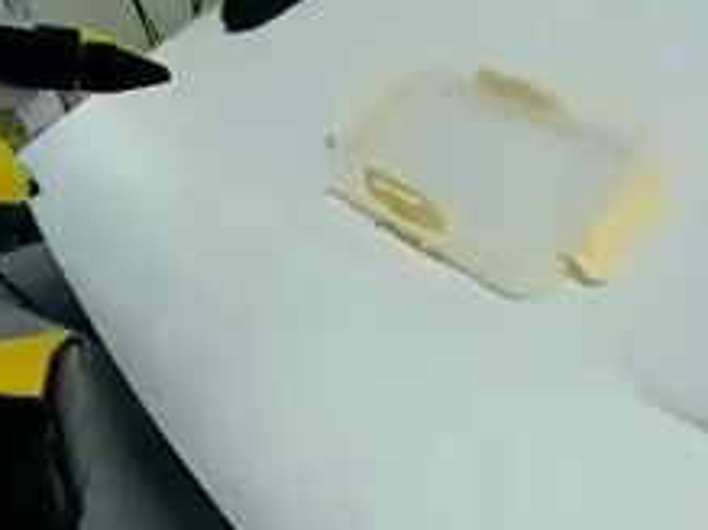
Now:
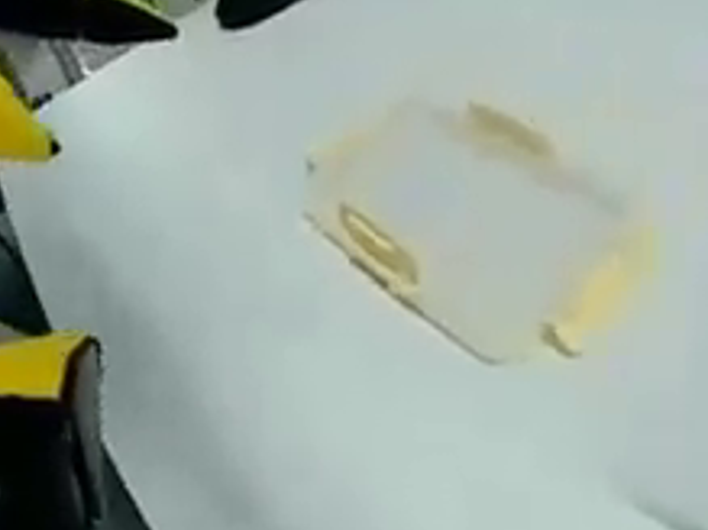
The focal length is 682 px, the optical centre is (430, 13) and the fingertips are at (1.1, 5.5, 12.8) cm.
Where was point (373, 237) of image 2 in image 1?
[400, 195]
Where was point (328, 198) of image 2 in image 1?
[352, 167]
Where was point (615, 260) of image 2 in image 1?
[628, 197]
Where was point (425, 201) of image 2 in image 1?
[445, 161]
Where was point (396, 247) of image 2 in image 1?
[423, 201]
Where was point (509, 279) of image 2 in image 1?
[528, 222]
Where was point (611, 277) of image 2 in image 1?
[624, 212]
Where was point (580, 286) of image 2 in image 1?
[595, 222]
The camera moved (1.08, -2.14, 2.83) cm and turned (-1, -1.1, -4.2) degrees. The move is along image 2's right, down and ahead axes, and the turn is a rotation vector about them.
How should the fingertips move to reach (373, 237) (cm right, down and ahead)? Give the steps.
Same point in image 1: (400, 195)
Lens distortion: too large to triangulate
Estimated depth ≈ 30.2 cm
Right of the camera ≈ -2.6 cm
Down from the camera ≈ 10.3 cm
Offset = (right, down, depth) - fingertips = (-2.6, 10.3, 30.2) - (1.1, 5.5, 12.8) = (-3.7, 4.8, 17.4) cm
If I closed now, would that point be between the fingertips? no
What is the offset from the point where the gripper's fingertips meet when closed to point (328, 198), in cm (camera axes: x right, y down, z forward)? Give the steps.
Same point in image 1: (352, 167)
Lens distortion: small
With the camera's turn undone = (352, 167) rotated by (1, 1.1, 4.2) degrees = (355, 149)
Shift in y = 149 - 198 = -49 px
Pixels from centre = 149 - 13 = 136 px
Depth = (focal length * move down - pixels from centre * move ahead) / shift = (682 * (-2.14) - 136 * 2.83) / (-49) = (-1459.48 - 384.88) / (-49) = -1844.36 / (-49) = 37.6 cm
Right of the camera ≈ -5.8 cm
Down from the camera ≈ 10.6 cm
Offset = (right, down, depth) - fingertips = (-5.8, 10.6, 37.6) - (1.1, 5.5, 12.8) = (-6.9, 5.1, 24.8) cm
If I closed now, would that point be between the fingertips? no
